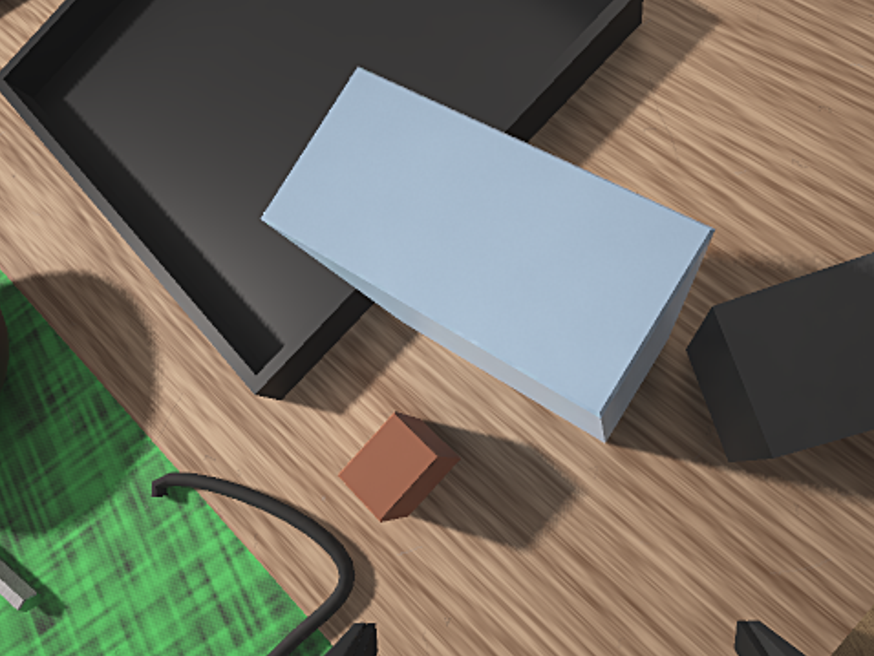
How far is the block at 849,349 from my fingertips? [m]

0.104 m.

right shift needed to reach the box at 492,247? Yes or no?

No.

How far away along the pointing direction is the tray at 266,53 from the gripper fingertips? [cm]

16.3 cm.

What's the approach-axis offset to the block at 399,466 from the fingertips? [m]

0.052 m.

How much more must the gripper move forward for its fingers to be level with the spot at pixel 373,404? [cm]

9.0 cm.

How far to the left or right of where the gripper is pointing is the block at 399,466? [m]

0.049 m left.

